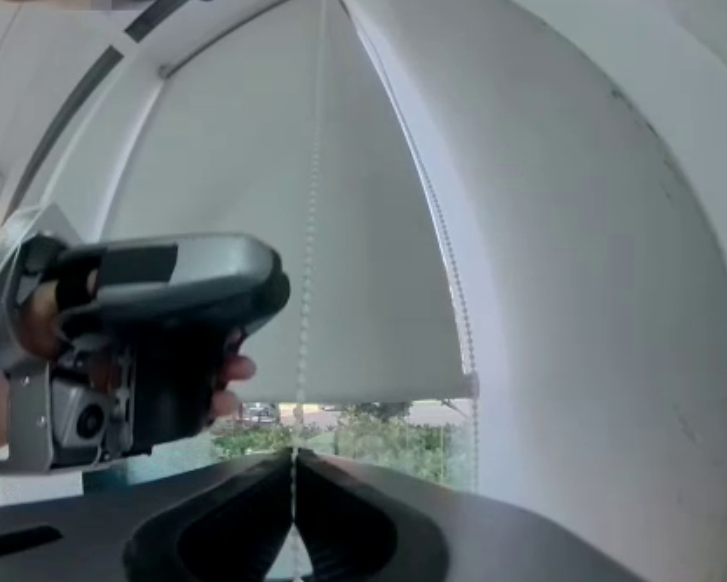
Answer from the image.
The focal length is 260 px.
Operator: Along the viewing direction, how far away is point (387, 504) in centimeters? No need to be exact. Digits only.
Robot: 6
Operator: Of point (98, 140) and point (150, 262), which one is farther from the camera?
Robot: point (98, 140)
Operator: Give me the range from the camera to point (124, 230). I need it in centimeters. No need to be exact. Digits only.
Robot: 44
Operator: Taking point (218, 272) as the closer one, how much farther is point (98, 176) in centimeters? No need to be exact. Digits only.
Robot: 37
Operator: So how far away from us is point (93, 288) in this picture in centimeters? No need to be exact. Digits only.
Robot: 8
